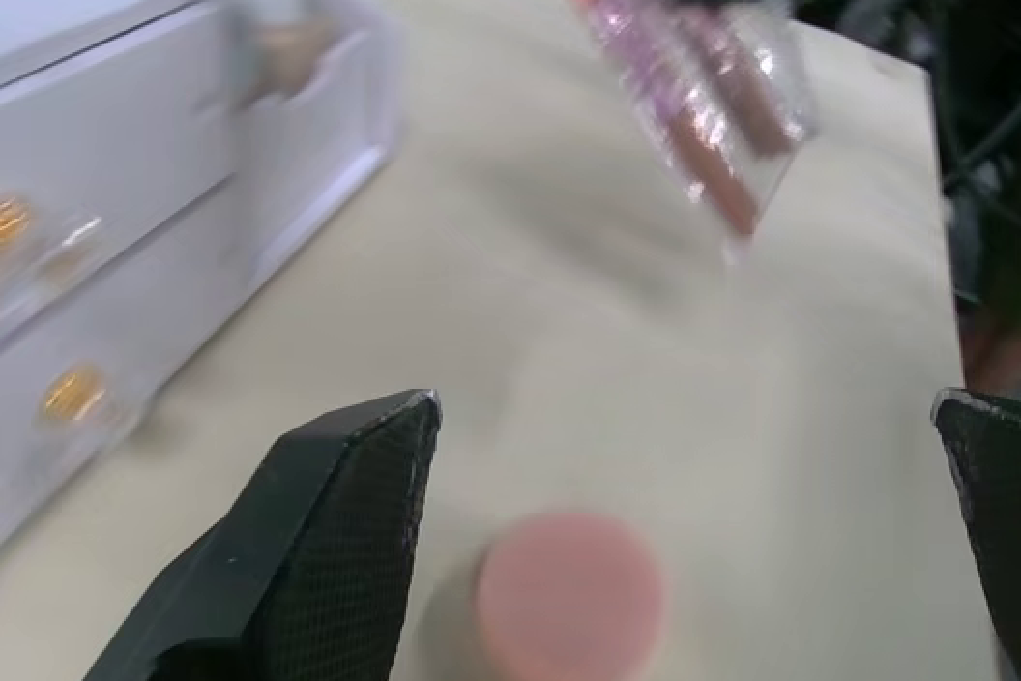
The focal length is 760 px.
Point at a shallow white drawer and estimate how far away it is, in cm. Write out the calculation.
Position in the image: (109, 101)
Edges: (36, 74), (149, 230)
Apparent size = √((149 - 36)² + (230 - 74)²) = 193 px
Physical size ≈ 4.3 cm
Depth = focal length · physical size / apparent size = 760 · 4.3 / 193 = 16.9 cm
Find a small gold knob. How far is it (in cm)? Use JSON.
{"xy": [74, 391], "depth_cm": 19.3}
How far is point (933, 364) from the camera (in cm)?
37.2
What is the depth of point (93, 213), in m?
0.176
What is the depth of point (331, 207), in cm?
32.0
